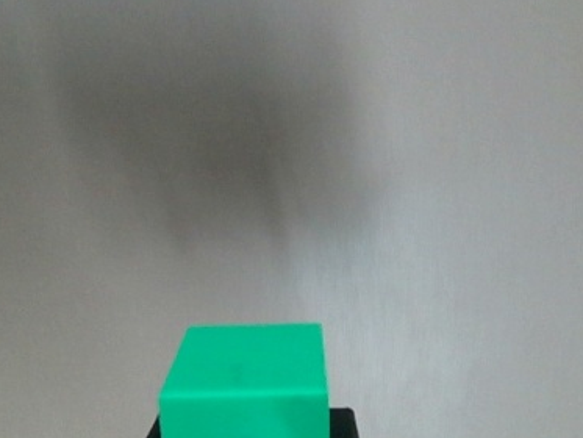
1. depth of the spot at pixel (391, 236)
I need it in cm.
27.5
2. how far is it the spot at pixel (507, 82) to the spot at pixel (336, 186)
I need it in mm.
88
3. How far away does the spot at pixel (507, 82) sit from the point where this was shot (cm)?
26.6
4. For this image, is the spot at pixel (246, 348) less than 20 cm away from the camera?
Yep.
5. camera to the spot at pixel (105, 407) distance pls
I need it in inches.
11.3
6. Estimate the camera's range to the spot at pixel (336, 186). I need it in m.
0.273
